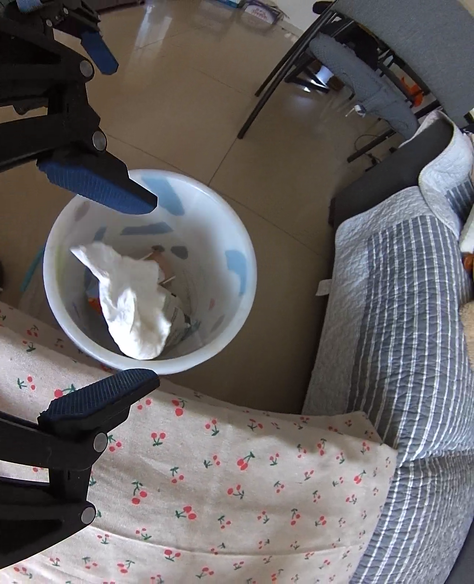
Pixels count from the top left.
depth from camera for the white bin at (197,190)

0.247 metres

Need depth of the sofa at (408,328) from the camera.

0.359 metres

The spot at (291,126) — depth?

0.918 metres

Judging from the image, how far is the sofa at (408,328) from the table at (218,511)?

0.376 metres

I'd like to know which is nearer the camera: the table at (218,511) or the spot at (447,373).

the table at (218,511)

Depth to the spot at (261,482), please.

0.187 metres

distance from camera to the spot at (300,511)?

0.188 metres

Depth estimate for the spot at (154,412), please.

0.176 metres

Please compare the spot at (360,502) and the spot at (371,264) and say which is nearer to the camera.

the spot at (360,502)

